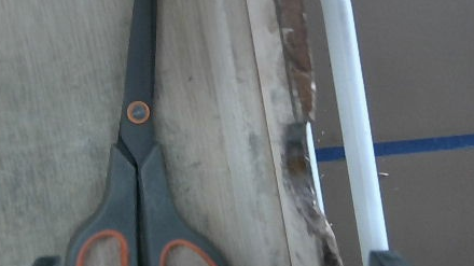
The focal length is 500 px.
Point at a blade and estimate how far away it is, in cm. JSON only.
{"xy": [136, 135], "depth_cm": 22.8}
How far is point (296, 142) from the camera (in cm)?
18.7
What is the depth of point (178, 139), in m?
0.235
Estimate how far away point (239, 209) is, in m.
0.231
